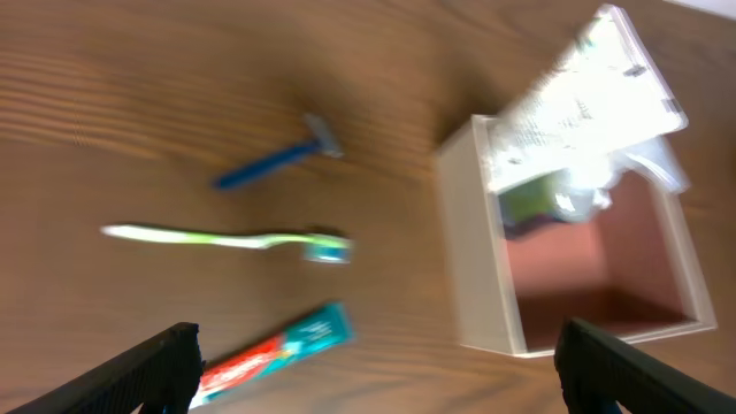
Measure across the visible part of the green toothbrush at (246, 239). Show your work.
True size ≈ 19.3 cm
Opposite edges: (118, 224), (349, 251)
Apparent size = √((349 - 118)² + (251 - 224)²) = 233 px
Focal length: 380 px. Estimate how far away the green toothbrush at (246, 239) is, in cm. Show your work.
Distance = focal length × true size / apparent size = 380 × 19.3 / 233 = 31.5 cm
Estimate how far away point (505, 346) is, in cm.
27.2
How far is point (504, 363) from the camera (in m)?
0.355
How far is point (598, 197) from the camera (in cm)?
29.5
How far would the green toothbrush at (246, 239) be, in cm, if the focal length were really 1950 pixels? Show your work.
Distance = focal length × true size / apparent size = 1950 × 19.3 / 233 = 161.5 cm
